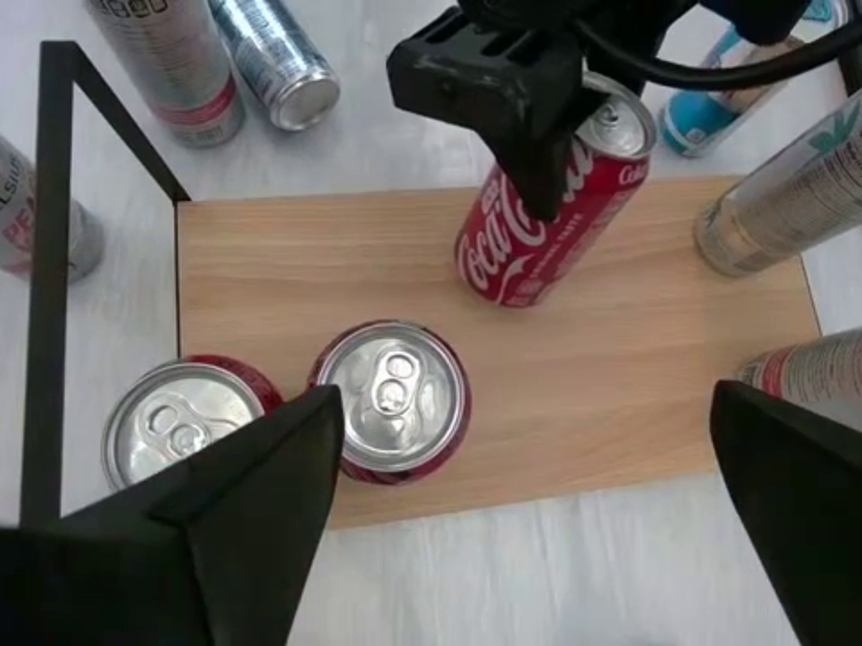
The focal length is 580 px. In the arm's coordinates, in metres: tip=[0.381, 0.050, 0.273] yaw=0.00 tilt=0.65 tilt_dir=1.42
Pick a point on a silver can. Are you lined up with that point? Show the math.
Silver can: pixel (281, 63)
Going straight down, the gripper lands at: (440, 469)
Offset right in the image ≈ -0.106 m
Offset up in the image ≈ 0.244 m
Image right, in the arm's axes = (cos(yaw), sin(yaw)) = (cos(0.00), sin(0.00)) = (1.000, 0.000)
Image up, in the arm's axes = (-sin(yaw), cos(yaw)) = (0.000, 1.000)
Move = offset right * image right + offset up * image up = -0.106 * (1.000, 0.000) + 0.244 * (0.000, 1.000) = (-0.106, 0.244) m
Target = tip + move = (0.381, 0.050) + (-0.106, 0.244) = (0.275, 0.294) m
Length of the move = sqrt((-0.106)^2 + 0.244^2) = 0.266 m
Lined up (within 0.02 m)? 0.266 >= 0.02, so no
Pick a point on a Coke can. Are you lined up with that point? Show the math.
Coke can: pixel (516, 252)
Going straight down, the gripper lands at: (440, 469)
Offset right in the image ≈ 0.030 m
Offset up in the image ≈ 0.101 m
Image right, in the arm's axes = (cos(yaw), sin(yaw)) = (cos(0.00), sin(0.00)) = (1.000, 0.000)
Image up, in the arm's axes = (-sin(yaw), cos(yaw)) = (0.000, 1.000)
Move = offset right * image right + offset up * image up = 0.030 * (1.000, 0.000) + 0.101 * (0.000, 1.000) = (0.030, 0.101) m
Target = tip + move = (0.381, 0.050) + (0.030, 0.101) = (0.411, 0.151) m
Length of the move = sqrt(0.030^2 + 0.101^2) = 0.105 m
Lined up (within 0.02 m)? 0.105 >= 0.02, so no
